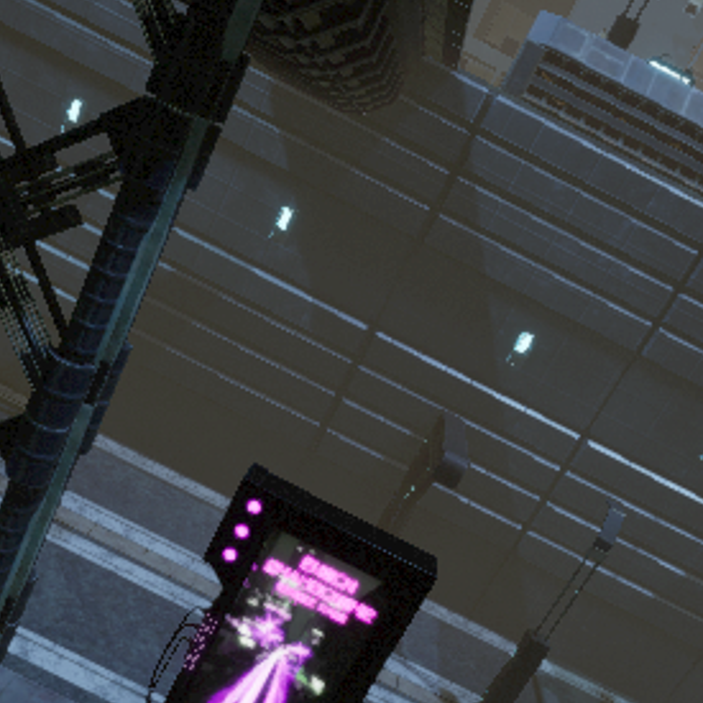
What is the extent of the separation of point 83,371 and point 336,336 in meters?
13.6

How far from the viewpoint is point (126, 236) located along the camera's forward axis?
710 centimetres

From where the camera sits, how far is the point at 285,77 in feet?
58.2

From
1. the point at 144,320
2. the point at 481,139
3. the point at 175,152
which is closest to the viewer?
the point at 175,152

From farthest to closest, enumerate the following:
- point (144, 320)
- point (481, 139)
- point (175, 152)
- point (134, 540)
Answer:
point (144, 320) > point (481, 139) > point (134, 540) > point (175, 152)

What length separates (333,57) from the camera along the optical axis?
11866 mm

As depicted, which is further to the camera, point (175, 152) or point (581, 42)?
point (581, 42)

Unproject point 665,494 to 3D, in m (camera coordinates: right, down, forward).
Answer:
(7.95, 3.73, 20.74)

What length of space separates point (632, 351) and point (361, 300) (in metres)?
6.70

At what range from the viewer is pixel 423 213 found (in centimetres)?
2006

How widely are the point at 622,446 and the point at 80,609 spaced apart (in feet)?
44.8

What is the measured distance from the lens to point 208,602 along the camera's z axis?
55.4 feet

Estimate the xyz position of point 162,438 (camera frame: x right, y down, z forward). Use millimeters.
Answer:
(-5152, 2443, 21879)

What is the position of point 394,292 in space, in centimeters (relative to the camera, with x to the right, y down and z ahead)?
(104, -133, 2066)

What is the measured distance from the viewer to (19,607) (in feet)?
29.4

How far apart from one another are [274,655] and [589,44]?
53.9 ft

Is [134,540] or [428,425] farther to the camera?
[428,425]

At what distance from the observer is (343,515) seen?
8.68 m

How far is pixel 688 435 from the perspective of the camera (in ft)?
67.7

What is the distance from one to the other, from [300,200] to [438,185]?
333cm

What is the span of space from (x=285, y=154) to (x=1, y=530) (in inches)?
552

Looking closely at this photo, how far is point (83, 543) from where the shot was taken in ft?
54.7
